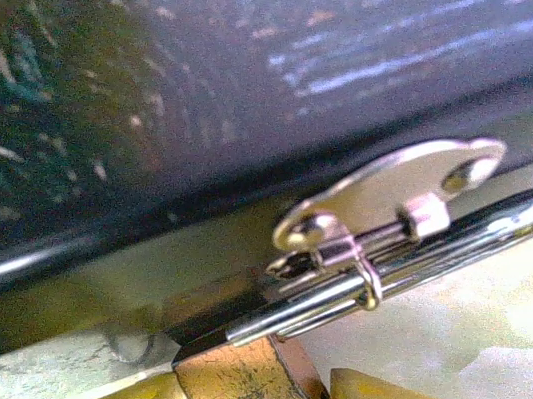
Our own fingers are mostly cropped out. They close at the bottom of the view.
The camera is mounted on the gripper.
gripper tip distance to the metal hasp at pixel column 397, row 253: 5.0 cm
